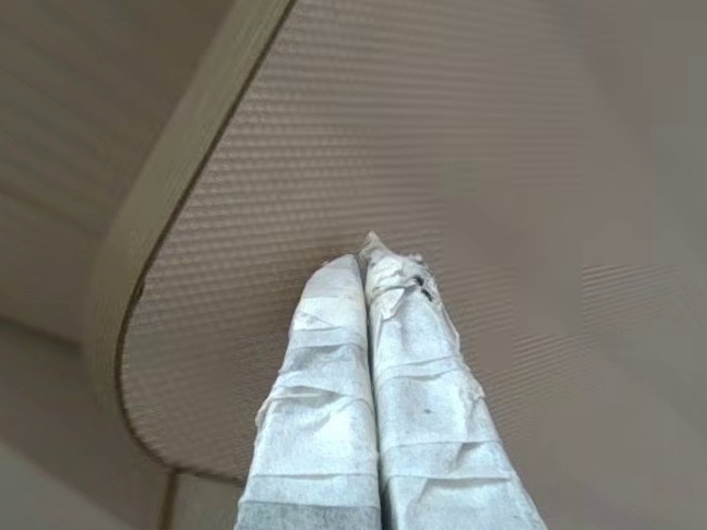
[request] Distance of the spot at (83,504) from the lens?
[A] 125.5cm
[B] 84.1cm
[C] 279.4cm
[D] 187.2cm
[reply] [A]
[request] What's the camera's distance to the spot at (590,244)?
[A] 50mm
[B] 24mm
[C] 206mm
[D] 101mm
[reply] [C]
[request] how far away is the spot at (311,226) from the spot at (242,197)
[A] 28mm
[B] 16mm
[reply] [B]
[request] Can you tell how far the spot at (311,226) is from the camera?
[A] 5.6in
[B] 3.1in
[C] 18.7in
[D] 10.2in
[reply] [A]
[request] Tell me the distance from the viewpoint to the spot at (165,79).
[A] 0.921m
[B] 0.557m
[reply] [B]
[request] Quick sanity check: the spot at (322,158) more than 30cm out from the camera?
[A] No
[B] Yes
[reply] [A]
